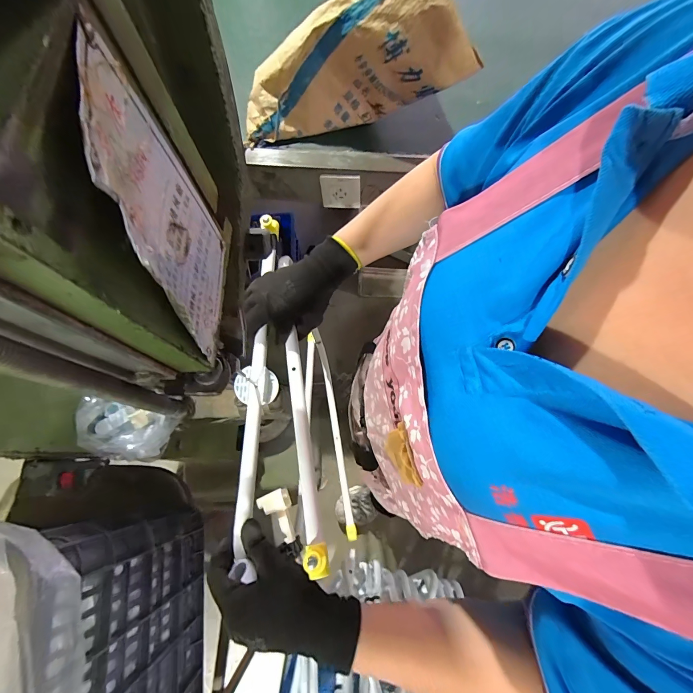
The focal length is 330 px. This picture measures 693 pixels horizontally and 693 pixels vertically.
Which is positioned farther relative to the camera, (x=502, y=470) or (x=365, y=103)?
(x=365, y=103)

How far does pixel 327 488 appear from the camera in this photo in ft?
4.321

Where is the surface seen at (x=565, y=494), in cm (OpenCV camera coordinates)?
(10.6, 7.2, 16.1)

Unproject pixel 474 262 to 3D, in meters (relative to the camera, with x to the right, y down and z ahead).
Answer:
(0.083, -0.054, 0.215)

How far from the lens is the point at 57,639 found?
330 mm

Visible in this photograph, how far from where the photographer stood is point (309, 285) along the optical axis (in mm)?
394

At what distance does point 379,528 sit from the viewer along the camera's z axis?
1.323 metres

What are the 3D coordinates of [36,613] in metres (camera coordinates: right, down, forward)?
(-0.267, 0.230, 0.293)

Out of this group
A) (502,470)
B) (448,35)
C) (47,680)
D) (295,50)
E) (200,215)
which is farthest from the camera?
(295,50)

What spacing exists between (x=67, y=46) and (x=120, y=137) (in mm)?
24

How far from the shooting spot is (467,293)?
213mm

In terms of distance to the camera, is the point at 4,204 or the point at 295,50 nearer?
the point at 4,204

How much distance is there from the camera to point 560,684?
0.798 feet

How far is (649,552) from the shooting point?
0.147 m

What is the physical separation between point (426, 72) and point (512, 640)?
83.8 cm

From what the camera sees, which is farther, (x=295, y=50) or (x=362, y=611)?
(x=295, y=50)

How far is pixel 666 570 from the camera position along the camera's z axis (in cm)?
14.2

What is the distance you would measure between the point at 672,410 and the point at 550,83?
0.232 metres

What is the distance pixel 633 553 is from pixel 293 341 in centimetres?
34.1

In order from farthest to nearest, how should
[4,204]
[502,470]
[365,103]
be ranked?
[365,103], [502,470], [4,204]

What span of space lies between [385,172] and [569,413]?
0.682 meters

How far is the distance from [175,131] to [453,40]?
27.02 inches

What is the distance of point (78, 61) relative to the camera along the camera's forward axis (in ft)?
0.278
